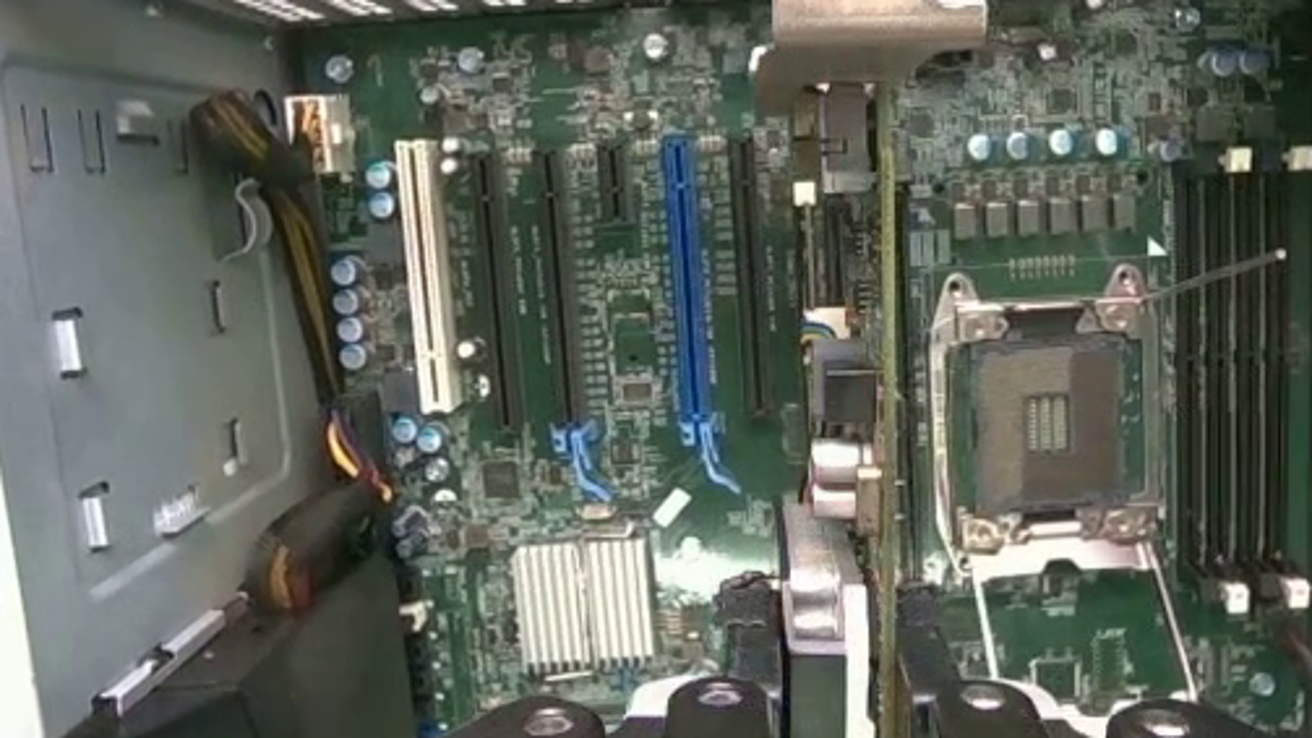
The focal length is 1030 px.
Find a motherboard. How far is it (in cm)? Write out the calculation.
Pixel: (606, 303)
Edges: (337, 323), (1307, 314)
Size in the image = √((1307 - 337)² + (323 - 314)²) = 970 px
True size ≈ 31.7 cm
Depth = focal length · true size / size in the image = 1030 · 31.7 / 970 = 33.7 cm
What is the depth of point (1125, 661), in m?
0.354
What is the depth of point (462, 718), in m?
0.349
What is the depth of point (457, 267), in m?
0.329
